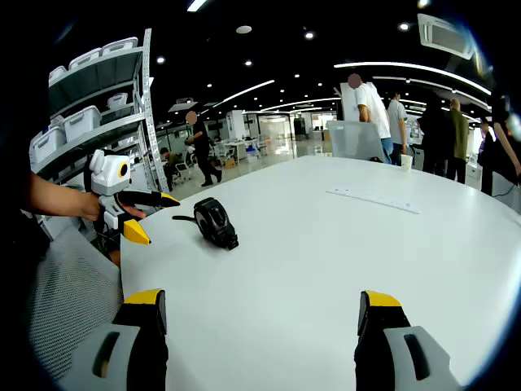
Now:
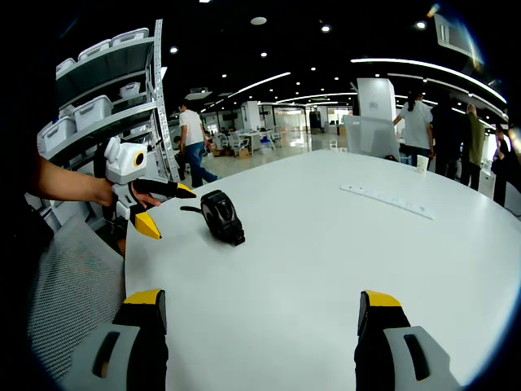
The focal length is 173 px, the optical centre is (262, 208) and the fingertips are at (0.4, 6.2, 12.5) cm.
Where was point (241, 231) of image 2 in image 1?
[235, 236]
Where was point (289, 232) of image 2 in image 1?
[281, 235]
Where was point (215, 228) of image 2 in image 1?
[209, 234]
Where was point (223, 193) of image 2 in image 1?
[215, 200]
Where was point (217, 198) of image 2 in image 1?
[210, 205]
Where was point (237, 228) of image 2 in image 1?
[230, 233]
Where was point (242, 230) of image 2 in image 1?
[236, 234]
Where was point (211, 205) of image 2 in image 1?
[204, 212]
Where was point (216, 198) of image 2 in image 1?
[209, 205]
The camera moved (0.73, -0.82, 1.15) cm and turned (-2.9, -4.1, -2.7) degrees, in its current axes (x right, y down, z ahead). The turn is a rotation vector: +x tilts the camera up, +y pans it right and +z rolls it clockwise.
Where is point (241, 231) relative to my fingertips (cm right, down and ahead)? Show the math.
Match in image 1: (235, 236)
Lens distortion: small
Corrected for the turn = (235, 236) rotated by (2.9, 4.1, 2.7) degrees = (247, 226)
Disparity in x = 247 - 241 = 6 px, too small to triangulate
Estimated depth ~ 30.7 cm
Right of the camera = (x - centre x) * depth / focal length = (241 - 262) * 30.7 / 173 = -3.7 cm
Down from the camera = (y - centre y) * depth / focal length = (231 - 208) * 30.7 / 173 = 4.1 cm
From the fingertips = (right, down, depth) - fingertips = (-3.7, 4.1, 30.7) - (0.4, 6.2, 12.5) = (-4.1, -2.1, 18.2) cm
Between the fingers? no
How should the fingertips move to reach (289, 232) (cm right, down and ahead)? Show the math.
Match in image 1: (281, 235)
Lens distortion: small
Corrected for the turn = (281, 235) rotated by (2.9, 4.1, 2.7) degrees = (292, 227)
Disparity in y = 227 - 232 = -5 px, too small to triangulate
Estimated depth ~ 31.1 cm
Right of the camera = (x - centre x) * depth / focal length = (289 - 262) * 31.1 / 173 = 4.9 cm
Down from the camera = (y - centre y) * depth / focal length = (232 - 208) * 31.1 / 173 = 4.3 cm
From the fingertips = (right, down, depth) - fingertips = (4.9, 4.3, 31.1) - (0.4, 6.2, 12.5) = (4.5, -1.9, 18.6) cm
Between the fingers? no
